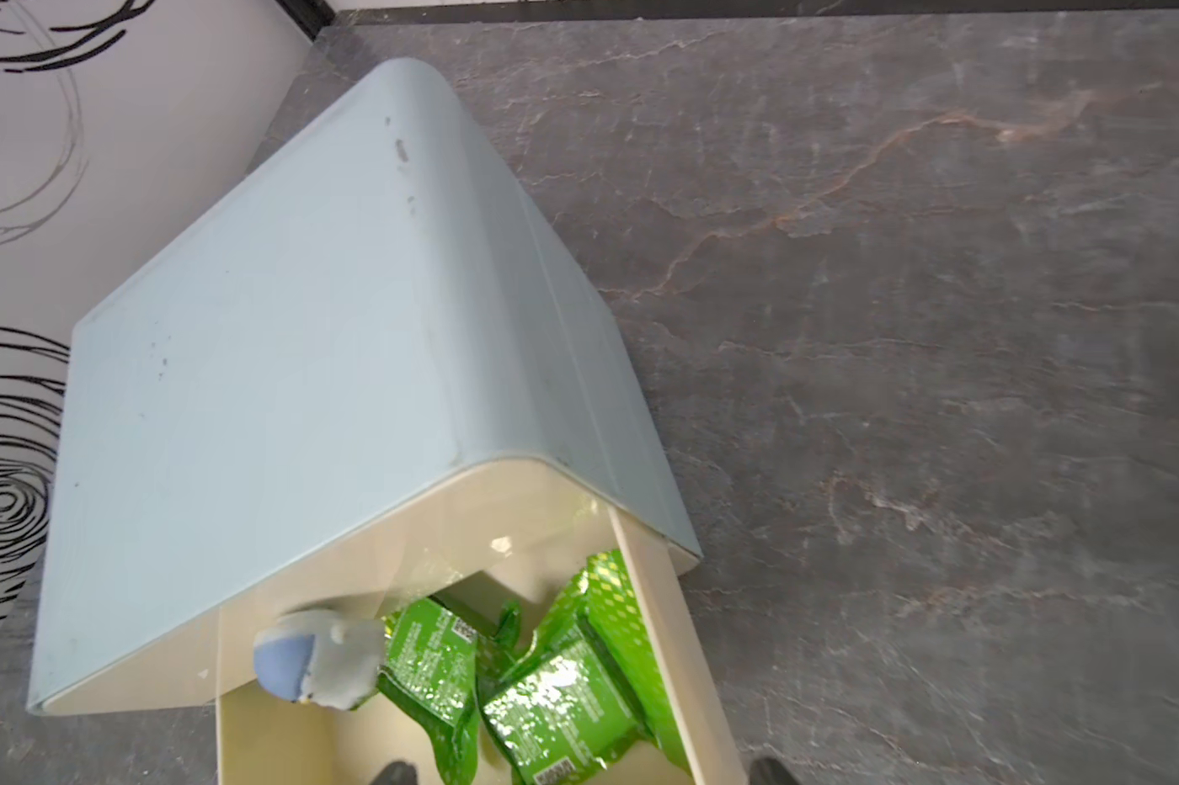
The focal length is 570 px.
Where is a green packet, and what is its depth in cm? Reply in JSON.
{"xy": [562, 716], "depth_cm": 17.8}
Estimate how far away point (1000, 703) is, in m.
0.196
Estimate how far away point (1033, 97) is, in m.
0.247
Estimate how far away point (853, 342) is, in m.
0.251
